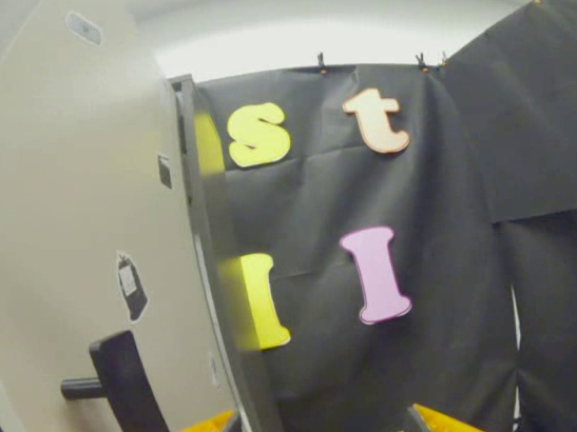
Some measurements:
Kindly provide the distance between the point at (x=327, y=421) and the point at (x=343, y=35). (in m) Around 1.521m, point to point.
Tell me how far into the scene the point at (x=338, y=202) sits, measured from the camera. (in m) Approximately 0.982m.
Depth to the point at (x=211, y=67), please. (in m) 1.095m.
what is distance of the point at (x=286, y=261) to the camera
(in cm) 93.3cm.
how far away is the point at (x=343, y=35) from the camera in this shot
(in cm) The point at (x=343, y=35) sits about 112.8cm away.
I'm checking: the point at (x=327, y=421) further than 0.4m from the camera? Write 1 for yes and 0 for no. 1
